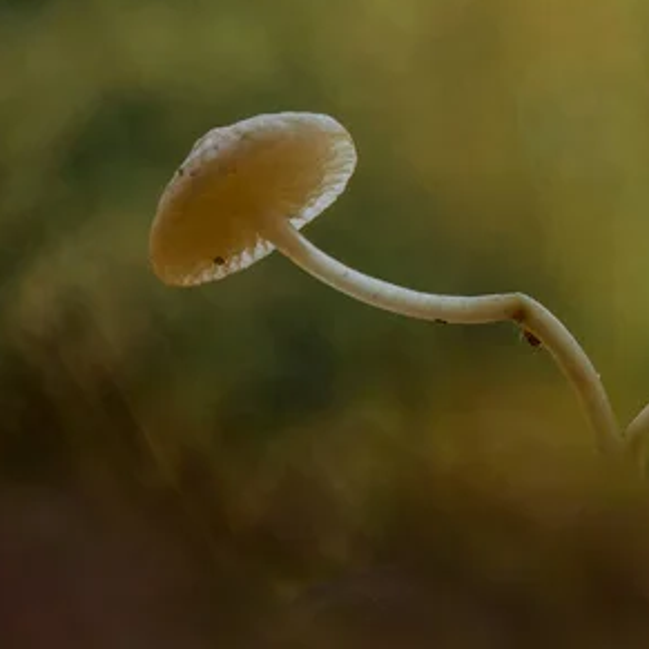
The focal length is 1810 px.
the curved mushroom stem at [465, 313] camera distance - 9.2 cm
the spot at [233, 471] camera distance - 10.8 cm
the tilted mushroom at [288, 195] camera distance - 9.2 cm
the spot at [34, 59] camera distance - 11.7 cm
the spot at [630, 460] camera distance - 9.5 cm
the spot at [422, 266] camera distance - 11.6 cm
